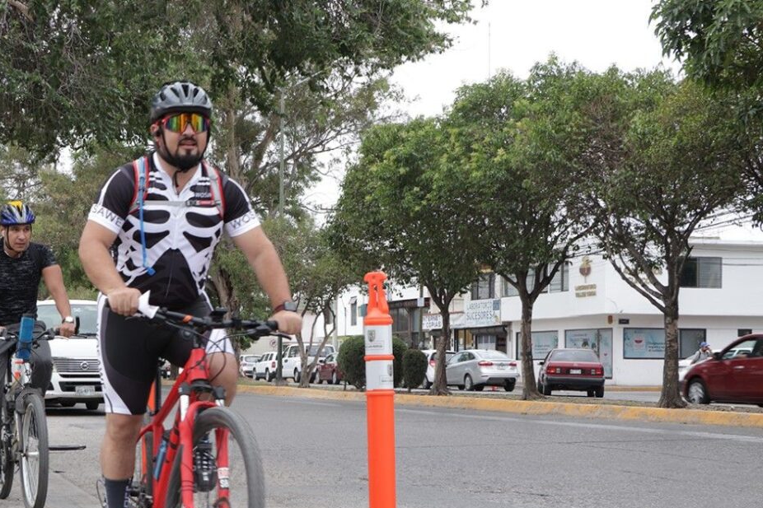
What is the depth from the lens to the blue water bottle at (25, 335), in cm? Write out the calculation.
Edges: (28, 315), (22, 361)
Real size across the view ≈ 28.1 cm
Size in pixels = √((28 - 22)² + (361 - 315)²) = 46 px
Focal length ≈ 1150 px
Distance from the camera = focal length × real size / size in pixels = 1150 × 28.1 / 46 = 702.5 cm
